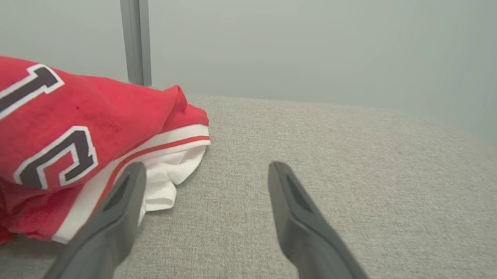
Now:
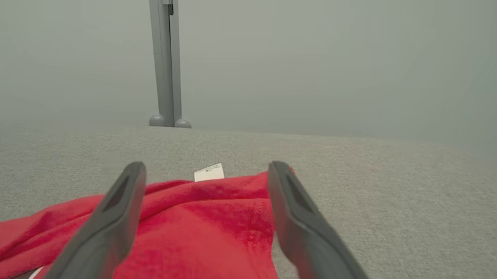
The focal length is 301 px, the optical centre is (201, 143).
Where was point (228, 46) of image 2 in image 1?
[199, 9]
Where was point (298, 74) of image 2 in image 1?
[268, 41]
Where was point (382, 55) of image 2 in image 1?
[351, 25]
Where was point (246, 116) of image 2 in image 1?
[217, 84]
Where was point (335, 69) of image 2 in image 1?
[305, 38]
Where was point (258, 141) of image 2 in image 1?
[222, 103]
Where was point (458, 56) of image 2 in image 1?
[423, 28]
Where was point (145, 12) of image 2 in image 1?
out of view
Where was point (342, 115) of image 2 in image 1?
[310, 84]
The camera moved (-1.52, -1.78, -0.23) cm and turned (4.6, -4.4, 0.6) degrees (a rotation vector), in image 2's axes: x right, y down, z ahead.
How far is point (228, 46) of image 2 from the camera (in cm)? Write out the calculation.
Match in image 1: (199, 9)
Lens distortion: small
Without the rotation = (199, 9) rotated by (-4.6, 4.4, -0.6) degrees = (221, 37)
Parallax in y = 37 - 46 = -9 px, too small to triangulate
Depth by eye: about 62.0 cm
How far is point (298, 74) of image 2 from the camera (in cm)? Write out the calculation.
Match in image 1: (268, 41)
Lens distortion: small
Without the rotation = (268, 41) rotated by (-4.6, 4.4, -0.6) degrees = (290, 65)
Parallax in y = 65 - 74 = -9 px, too small to triangulate
Depth by eye: about 62.7 cm
